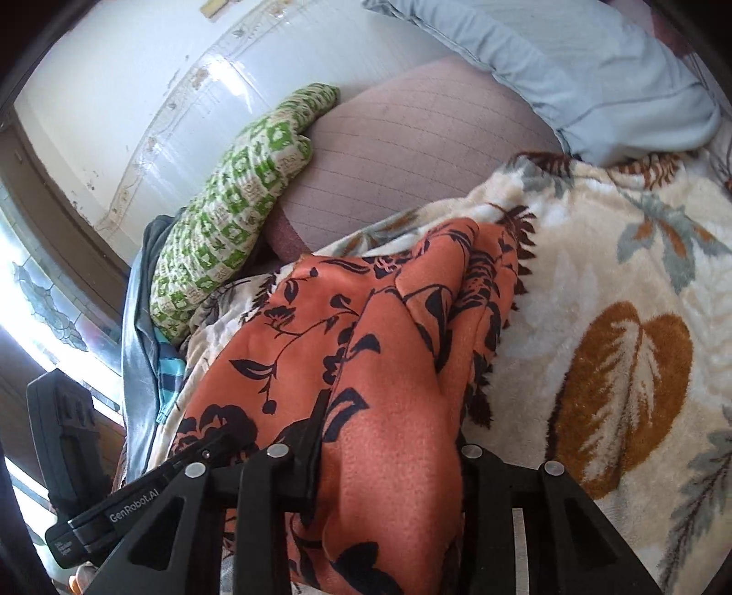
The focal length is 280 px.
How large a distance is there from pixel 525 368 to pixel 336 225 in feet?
1.20

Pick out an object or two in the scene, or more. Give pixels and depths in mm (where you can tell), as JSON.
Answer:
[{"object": "pinkish cushion", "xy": [412, 151], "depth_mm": 347}, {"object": "green-and-white pillow", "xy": [229, 202], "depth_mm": 373}, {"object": "blanket", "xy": [618, 293]}, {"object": "pale blue pillow", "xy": [595, 78]}, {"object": "orange garment", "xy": [366, 330]}]

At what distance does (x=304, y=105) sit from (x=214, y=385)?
0.46 metres

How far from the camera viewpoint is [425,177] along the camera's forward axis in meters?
0.37

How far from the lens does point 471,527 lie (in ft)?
0.17

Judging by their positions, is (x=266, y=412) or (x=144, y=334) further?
(x=144, y=334)

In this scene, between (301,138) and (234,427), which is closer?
(234,427)

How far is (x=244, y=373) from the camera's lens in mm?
179

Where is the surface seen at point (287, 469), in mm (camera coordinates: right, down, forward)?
(-25, 44, 74)

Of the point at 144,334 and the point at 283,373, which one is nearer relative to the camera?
the point at 283,373

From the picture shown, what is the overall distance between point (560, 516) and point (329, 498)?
6.6 centimetres

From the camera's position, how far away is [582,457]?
12.2cm

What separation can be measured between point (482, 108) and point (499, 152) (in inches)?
2.74

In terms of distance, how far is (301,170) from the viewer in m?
0.40

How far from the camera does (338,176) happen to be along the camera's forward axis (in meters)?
0.39

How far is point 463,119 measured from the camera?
30.1cm

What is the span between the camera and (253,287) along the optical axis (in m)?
0.47

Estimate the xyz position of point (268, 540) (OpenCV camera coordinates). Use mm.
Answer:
(-22, 47, 45)
